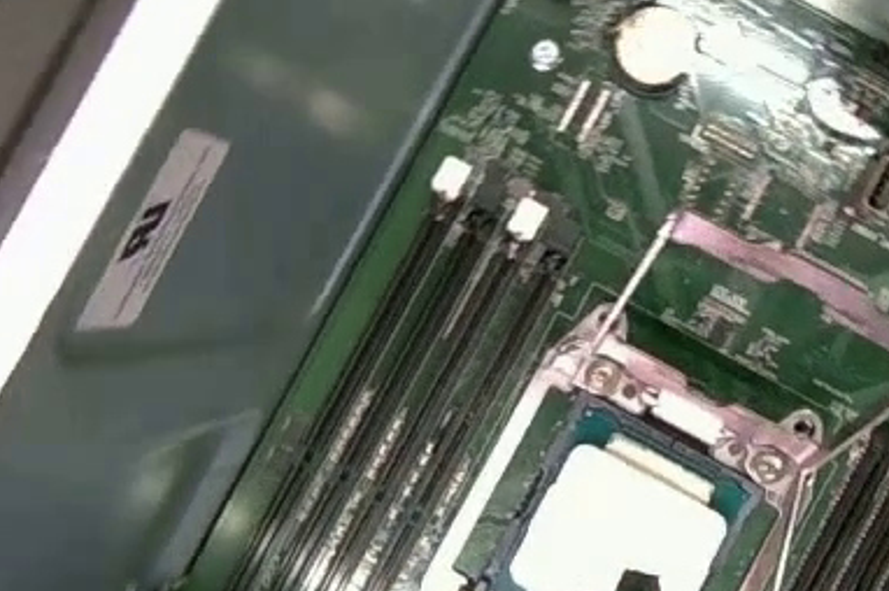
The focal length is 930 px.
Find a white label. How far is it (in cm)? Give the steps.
Location: (161, 222)
Edges: (101, 329), (208, 132)
Size in pixels = √((208 - 101)² + (329 - 132)²) = 224 px
True size ≈ 3.1 cm
Depth = focal length × true size / size in pixels = 930 × 3.1 / 224 = 12.9 cm
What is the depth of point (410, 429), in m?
0.23
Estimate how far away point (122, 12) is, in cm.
8.7
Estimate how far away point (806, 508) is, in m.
0.23
